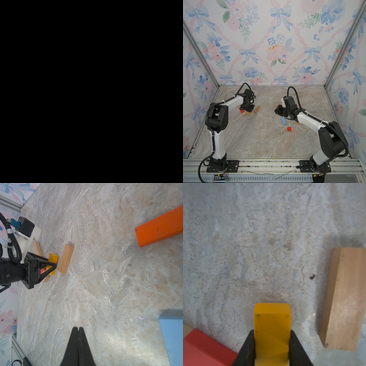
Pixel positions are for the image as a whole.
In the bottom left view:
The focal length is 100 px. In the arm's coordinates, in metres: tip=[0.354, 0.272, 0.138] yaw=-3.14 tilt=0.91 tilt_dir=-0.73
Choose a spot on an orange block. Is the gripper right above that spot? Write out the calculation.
Orange block: at (164, 224)
Where the gripper would land: (127, 309)
Error right in the image ~ 0.060 m
Error up in the image ~ 0.120 m
Image right, in the arm's axes = (cos(yaw), sin(yaw)) = (cos(-3.14), sin(-3.14)) = (-1.000, -0.002)
Image up, in the arm's axes = (-sin(yaw), cos(yaw)) = (0.002, -1.000)
Move = error right * image right + error up * image up = 0.060 * (-1.000, -0.002) + 0.120 * (0.002, -1.000) = (-0.060, -0.120) m
New position = tip + move = (0.354, 0.272) + (-0.060, -0.120) = (0.294, 0.152) m
Distance to move = sqrt((-0.060)**2 + (-0.120)**2) = 0.134 m
Lined up (within 0.02 m)? 0.134 >= 0.02, so no
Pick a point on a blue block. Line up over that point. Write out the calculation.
Blue block: at (178, 341)
Where the gripper would land: (127, 309)
Error right in the image ~ 0.066 m
Error up in the image ~ -0.024 m
Image right, in the arm's axes = (cos(yaw), sin(yaw)) = (cos(-3.14), sin(-3.14)) = (-1.000, -0.002)
Image up, in the arm's axes = (-sin(yaw), cos(yaw)) = (0.002, -1.000)
Move = error right * image right + error up * image up = 0.066 * (-1.000, -0.002) + (-0.024) * (0.002, -1.000) = (-0.066, 0.024) m
New position = tip + move = (0.354, 0.272) + (-0.066, 0.024) = (0.288, 0.296) m
Distance to move = sqrt((-0.066)**2 + 0.024**2) = 0.070 m
Lined up before moving (within 0.02 m)? 0.070 >= 0.02, so no
